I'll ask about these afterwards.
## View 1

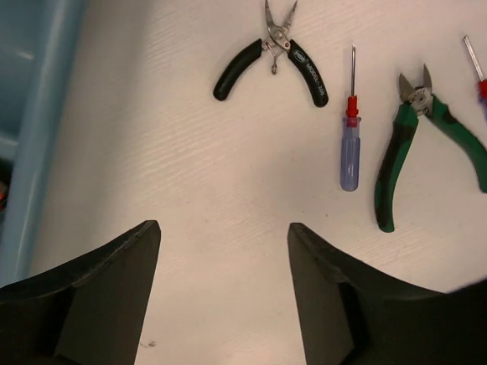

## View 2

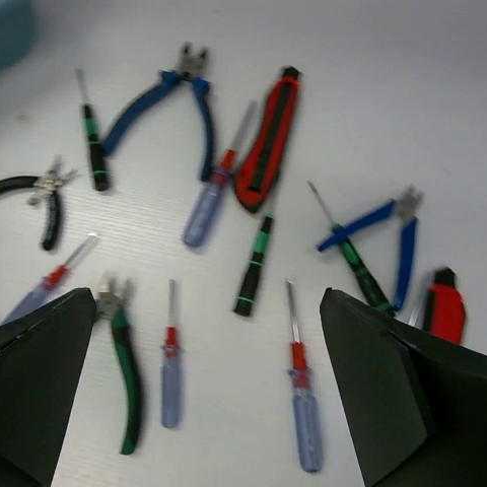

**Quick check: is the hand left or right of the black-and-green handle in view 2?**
right

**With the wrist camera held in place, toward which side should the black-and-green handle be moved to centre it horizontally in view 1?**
left

